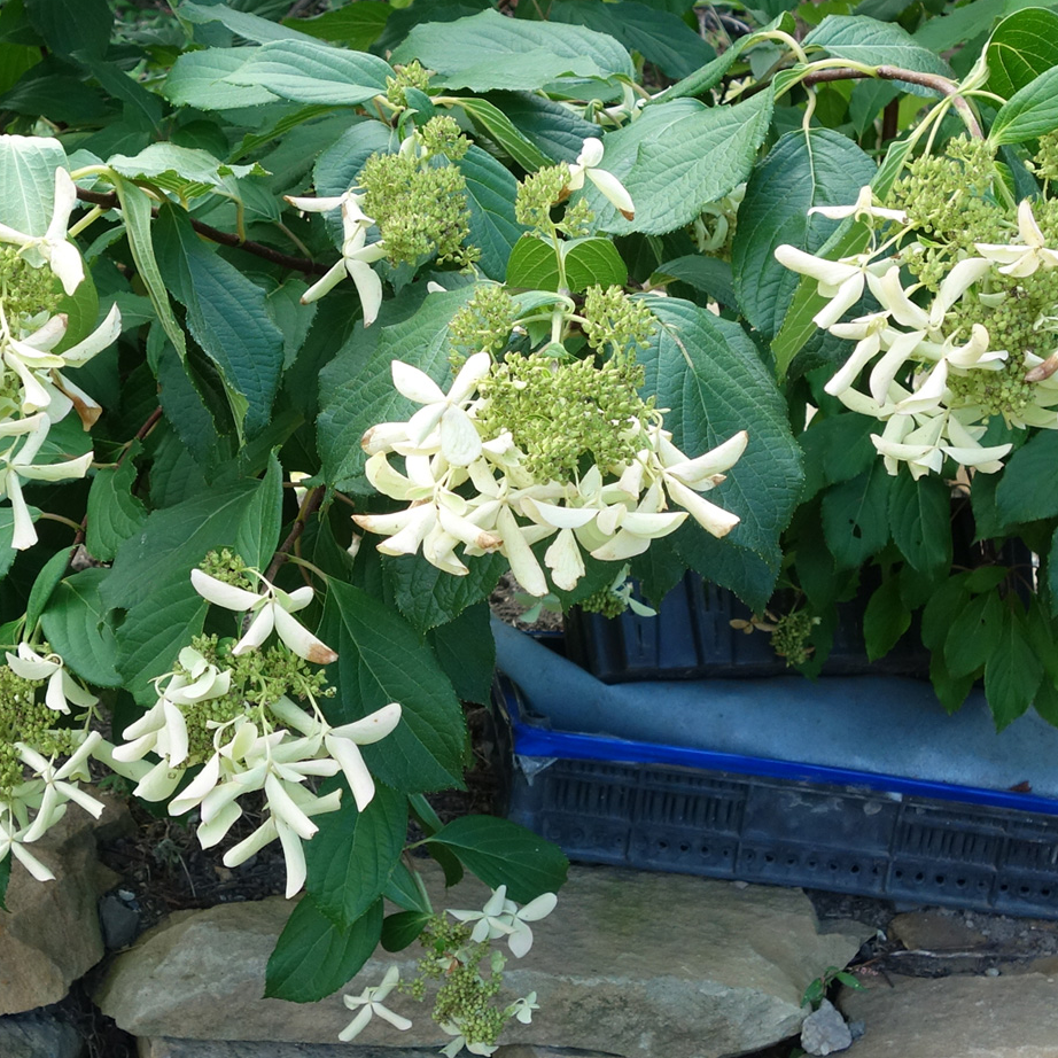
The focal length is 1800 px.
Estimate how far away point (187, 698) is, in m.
0.820
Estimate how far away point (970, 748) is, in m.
1.851
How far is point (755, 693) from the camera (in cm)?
189.3
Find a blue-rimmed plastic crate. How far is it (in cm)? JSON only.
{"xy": [818, 802], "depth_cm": 181.4}
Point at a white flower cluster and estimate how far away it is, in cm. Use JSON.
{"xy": [967, 347], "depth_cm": 72.9}
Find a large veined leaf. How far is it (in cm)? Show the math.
Position in the image: (712, 417)
Edge pixels: (685, 301), (765, 596)
Size in pixels = sqrt((765 - 685)^2 + (596 - 301)^2) = 306 px
Actual size ≈ 14.1 cm
Depth = focal length * actual size / size in pixels = 1800 * 14.1 / 306 = 82.9 cm
